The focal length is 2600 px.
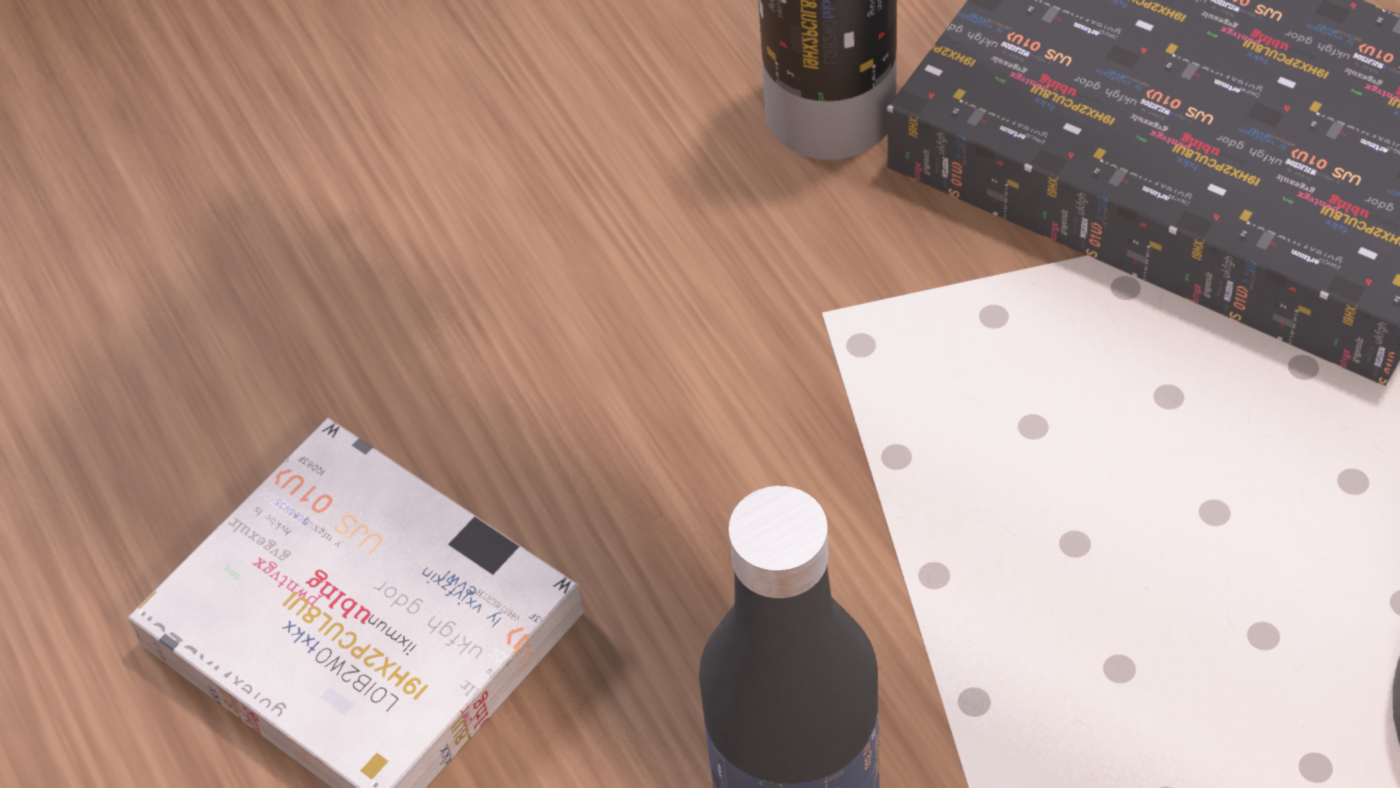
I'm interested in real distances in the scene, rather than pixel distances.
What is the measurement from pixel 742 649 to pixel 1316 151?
0.407 metres

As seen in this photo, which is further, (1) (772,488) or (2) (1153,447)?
(2) (1153,447)

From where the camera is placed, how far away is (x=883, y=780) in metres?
0.997

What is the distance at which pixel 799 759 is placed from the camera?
2.813 feet

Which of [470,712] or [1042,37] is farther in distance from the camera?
[1042,37]

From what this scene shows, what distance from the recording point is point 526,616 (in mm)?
1019

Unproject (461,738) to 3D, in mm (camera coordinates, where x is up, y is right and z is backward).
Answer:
(-134, -93, -1010)

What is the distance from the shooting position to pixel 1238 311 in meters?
1.099

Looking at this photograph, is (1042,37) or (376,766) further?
(1042,37)

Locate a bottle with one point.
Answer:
(788, 660)

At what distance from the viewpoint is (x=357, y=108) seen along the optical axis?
47.49 inches

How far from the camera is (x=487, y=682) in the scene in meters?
1.004

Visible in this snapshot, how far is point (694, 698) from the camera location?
3.353 feet

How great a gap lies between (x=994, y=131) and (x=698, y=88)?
0.155m

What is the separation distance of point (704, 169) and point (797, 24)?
0.098 m

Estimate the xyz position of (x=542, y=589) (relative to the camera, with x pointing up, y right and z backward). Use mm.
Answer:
(-77, -62, -1026)

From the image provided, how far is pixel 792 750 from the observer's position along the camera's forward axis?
2.797 ft

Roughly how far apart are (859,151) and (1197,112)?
152 millimetres
